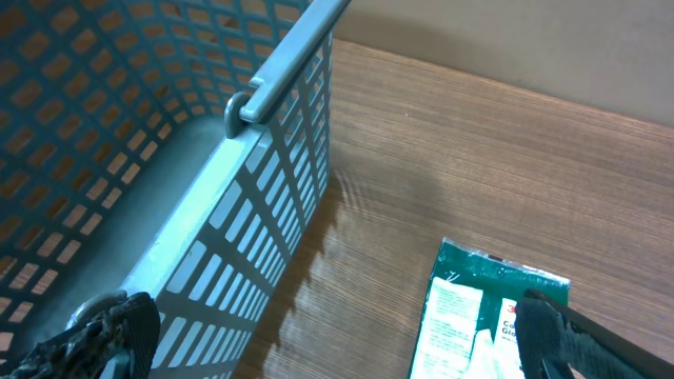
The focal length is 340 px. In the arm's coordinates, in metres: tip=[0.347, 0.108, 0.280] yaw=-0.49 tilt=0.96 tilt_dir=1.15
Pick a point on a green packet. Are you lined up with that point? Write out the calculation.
Green packet: pixel (478, 283)
Spot straight below the gripper: (362, 360)
Error right in the picture ≈ 0.126 m
Error up in the picture ≈ 0.074 m
Picture right, in the arm's axes = (cos(yaw), sin(yaw)) = (cos(-0.49), sin(-0.49)) = (0.882, -0.471)
Picture up, in the arm's axes = (-sin(yaw), cos(yaw)) = (0.471, 0.882)
Move = error right · picture right + error up · picture up = 0.126 · (0.882, -0.471) + 0.074 · (0.471, 0.882) = (0.146, 0.006) m
New position = tip + move = (0.347, 0.108) + (0.146, 0.006) = (0.493, 0.114) m
Distance to move = √(0.146² + 0.006²) = 0.146 m
Lined up (within 0.02 m)? 0.146 ≥ 0.02, so no
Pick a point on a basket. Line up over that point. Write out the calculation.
Basket: pixel (162, 193)
Spot straight below the gripper: (362, 360)
Error right in the picture ≈ -0.240 m
Error up in the picture ≈ 0.180 m
Picture right, in the arm's axes = (cos(yaw), sin(yaw)) = (cos(-0.49), sin(-0.49)) = (0.882, -0.471)
Picture up, in the arm's axes = (-sin(yaw), cos(yaw)) = (0.471, 0.882)
Move = error right · picture right + error up · picture up = -0.240 · (0.882, -0.471) + 0.180 · (0.471, 0.882) = (-0.127, 0.272) m
New position = tip + move = (0.347, 0.108) + (-0.127, 0.272) = (0.220, 0.380) m
Distance to move = √((-0.127)² + 0.272²) = 0.300 m
Lined up to begin with (within 0.02 m)? 0.300 ≥ 0.02, so no
